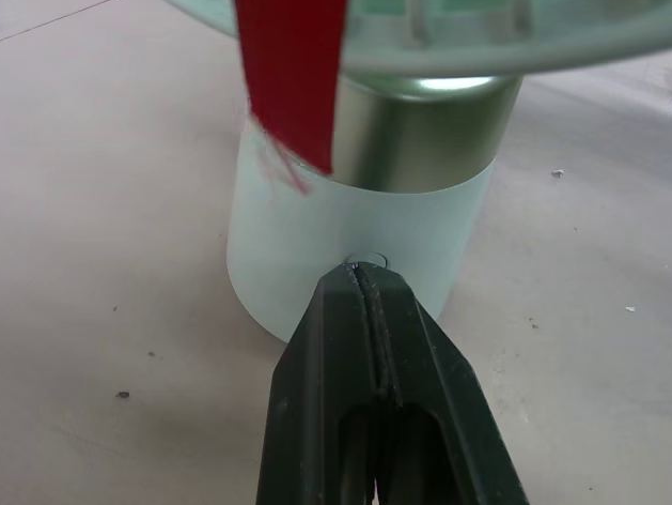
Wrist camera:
Question: Please identify which of the point at column 379, row 168 and the point at column 552, row 294 is nearest the camera.
Answer: the point at column 379, row 168

Question: From the camera's point of view, is the point at column 339, row 194 or the point at column 275, row 307 farther away?
Answer: the point at column 275, row 307

Question: Depth of the point at column 575, row 306 from the viewer?
Answer: 15.1 centimeters

Question: Check whether the distance from the camera to the point at column 4, row 448 exceeds 20 centimeters. Reply YES or NO.
Answer: NO

